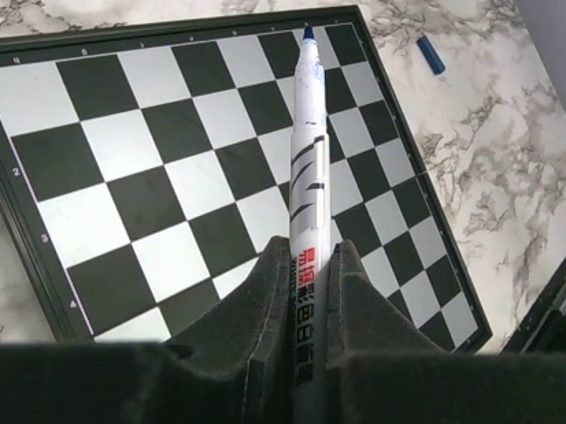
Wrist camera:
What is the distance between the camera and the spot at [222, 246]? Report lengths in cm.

33

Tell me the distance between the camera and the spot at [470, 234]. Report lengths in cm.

52

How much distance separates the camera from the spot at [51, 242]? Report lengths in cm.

28

